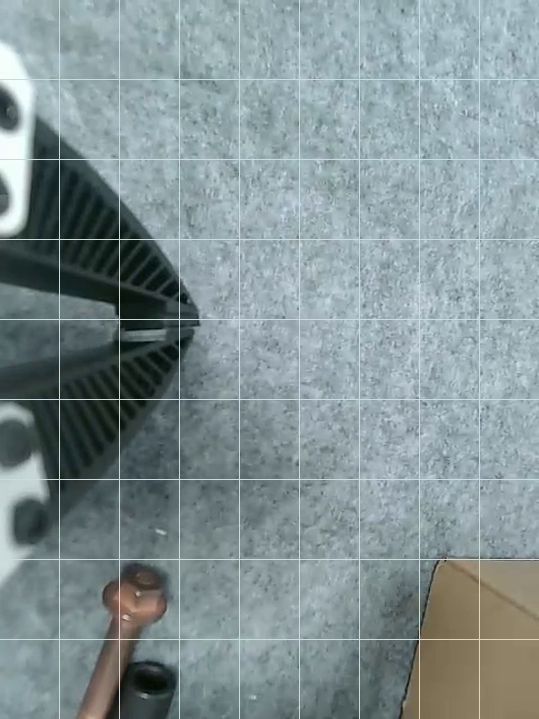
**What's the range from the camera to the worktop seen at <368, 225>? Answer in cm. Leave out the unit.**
19.3

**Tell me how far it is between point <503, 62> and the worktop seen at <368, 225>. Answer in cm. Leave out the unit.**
9.7

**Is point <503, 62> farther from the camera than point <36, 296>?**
Yes.

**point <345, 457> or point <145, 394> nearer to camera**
point <145, 394>

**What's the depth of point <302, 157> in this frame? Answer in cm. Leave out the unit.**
18.0

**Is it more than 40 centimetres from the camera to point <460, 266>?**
No.

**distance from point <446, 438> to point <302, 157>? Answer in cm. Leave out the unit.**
13.0

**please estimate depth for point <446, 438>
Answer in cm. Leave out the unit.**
22.0

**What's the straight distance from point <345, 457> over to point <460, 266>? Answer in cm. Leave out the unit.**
9.3

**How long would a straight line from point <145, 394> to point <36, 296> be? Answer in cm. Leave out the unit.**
6.5

